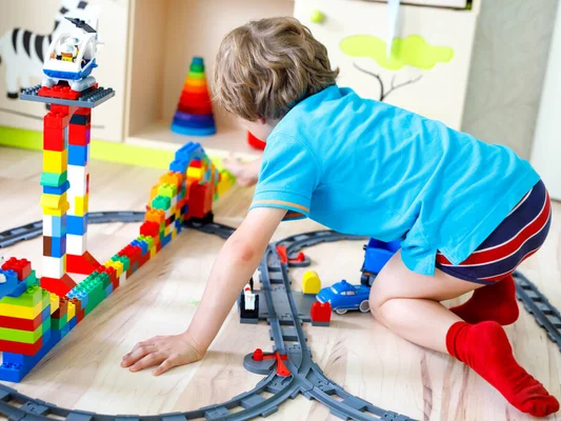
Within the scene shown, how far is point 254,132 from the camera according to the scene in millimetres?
1156

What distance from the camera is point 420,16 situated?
1797 millimetres

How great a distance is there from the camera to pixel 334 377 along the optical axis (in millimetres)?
1083

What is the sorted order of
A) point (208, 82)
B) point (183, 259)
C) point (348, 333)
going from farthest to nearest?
point (208, 82)
point (183, 259)
point (348, 333)

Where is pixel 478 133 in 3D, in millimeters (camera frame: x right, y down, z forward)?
(539, -211, 2164)

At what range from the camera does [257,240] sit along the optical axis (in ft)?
3.38

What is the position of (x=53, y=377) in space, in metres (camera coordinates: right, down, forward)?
(-0.29, 0.21, 1.01)

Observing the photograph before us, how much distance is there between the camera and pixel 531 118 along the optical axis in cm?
212

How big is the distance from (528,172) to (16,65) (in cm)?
128

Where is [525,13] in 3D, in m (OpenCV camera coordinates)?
(0.63, -0.51, 2.04)

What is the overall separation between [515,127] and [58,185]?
1427 mm

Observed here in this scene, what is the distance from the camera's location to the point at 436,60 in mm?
1816

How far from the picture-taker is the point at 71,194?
1175 millimetres

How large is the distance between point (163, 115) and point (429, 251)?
128 centimetres

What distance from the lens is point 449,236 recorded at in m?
1.11

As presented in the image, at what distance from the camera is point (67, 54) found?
107 centimetres

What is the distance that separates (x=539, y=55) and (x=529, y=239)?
1.07m

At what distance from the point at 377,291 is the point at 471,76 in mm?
1071

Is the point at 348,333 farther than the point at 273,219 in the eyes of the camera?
Yes

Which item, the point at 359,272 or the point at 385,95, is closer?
the point at 359,272

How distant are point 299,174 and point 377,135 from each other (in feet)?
0.43

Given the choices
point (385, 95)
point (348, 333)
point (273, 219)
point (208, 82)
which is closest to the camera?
point (273, 219)
